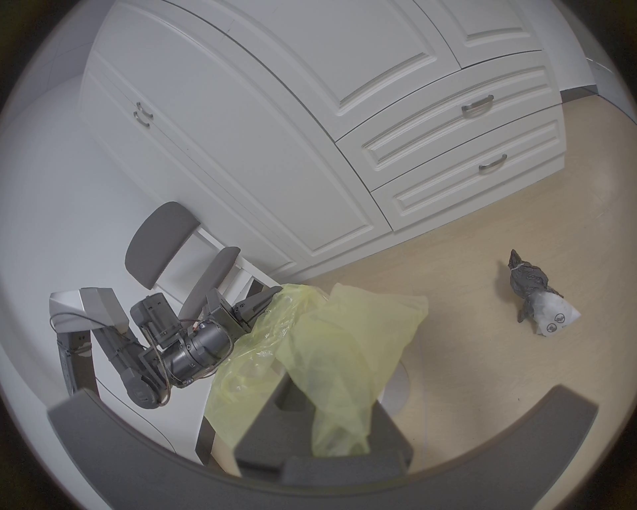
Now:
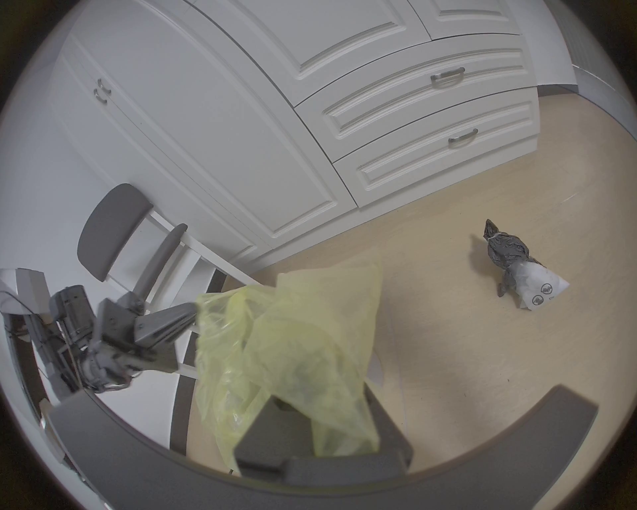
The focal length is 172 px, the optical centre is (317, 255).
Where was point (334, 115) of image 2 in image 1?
[373, 149]
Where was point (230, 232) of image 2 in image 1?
[272, 249]
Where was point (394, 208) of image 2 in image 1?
[427, 230]
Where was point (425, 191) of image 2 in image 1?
[457, 214]
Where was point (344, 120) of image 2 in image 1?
[381, 153]
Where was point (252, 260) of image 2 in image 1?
[291, 275]
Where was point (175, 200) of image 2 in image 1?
[221, 219]
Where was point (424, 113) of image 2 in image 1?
[456, 143]
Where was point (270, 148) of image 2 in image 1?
[313, 178]
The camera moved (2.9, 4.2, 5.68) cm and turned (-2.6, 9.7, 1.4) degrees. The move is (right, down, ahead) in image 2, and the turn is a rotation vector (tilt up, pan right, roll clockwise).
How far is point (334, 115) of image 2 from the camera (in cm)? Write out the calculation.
Match in image 1: (373, 149)
Lens distortion: too large to triangulate
Depth ≈ 35.5 cm
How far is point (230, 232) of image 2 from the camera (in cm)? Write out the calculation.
Match in image 1: (272, 249)
Lens distortion: too large to triangulate
Depth ≈ 66.7 cm
